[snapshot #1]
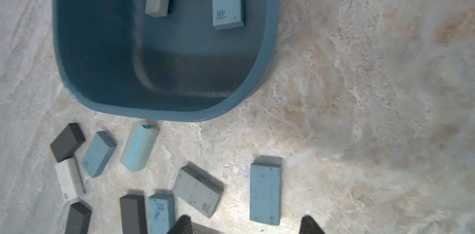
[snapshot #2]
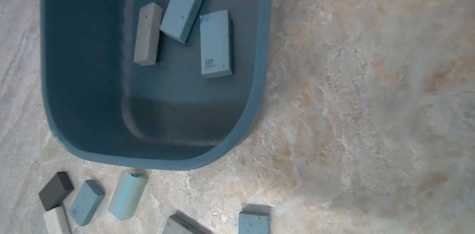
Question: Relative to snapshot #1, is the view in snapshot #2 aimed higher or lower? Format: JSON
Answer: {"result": "higher"}

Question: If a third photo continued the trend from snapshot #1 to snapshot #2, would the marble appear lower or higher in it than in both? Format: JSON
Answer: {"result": "lower"}

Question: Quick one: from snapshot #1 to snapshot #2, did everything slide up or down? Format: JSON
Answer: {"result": "down"}

